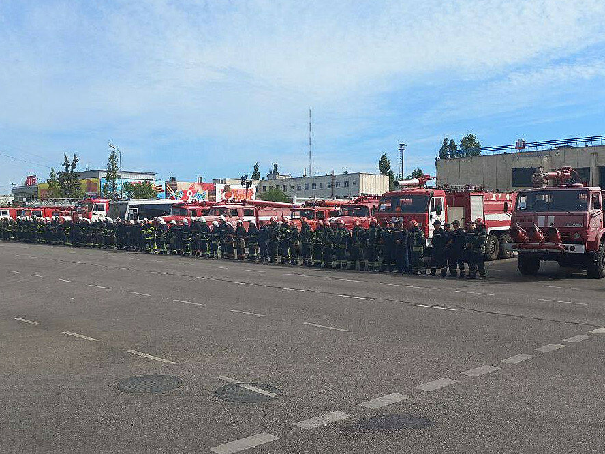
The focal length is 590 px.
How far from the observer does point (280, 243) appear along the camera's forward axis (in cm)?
2188

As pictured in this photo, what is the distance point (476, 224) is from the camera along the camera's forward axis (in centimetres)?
1636

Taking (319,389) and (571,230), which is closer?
(319,389)

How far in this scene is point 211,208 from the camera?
3262 cm

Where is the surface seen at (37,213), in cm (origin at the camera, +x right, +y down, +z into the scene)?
(-1953, -98, 4266)

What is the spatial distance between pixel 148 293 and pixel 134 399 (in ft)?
26.4

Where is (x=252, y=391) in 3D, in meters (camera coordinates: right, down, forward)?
(-0.51, 1.65, 5.92)

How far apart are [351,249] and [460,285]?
18.0 ft

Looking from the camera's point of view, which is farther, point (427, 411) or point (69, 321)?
point (69, 321)

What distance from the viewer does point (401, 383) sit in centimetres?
628

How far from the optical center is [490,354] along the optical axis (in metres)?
7.63

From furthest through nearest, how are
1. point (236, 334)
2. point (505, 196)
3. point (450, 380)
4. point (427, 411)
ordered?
point (505, 196)
point (236, 334)
point (450, 380)
point (427, 411)

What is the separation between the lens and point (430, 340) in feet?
27.7

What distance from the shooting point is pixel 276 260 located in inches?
891

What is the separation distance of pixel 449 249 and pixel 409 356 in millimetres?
9882

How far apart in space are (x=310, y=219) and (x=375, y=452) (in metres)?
25.6

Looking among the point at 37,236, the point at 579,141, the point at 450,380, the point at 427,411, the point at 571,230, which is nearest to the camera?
the point at 427,411

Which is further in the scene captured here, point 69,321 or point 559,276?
point 559,276

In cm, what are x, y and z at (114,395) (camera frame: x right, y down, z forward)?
(-186, 166, 573)

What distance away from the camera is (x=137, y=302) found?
12076 mm

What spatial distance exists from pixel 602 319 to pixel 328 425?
7083 mm

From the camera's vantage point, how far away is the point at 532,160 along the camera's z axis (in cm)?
5732

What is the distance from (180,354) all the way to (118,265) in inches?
557
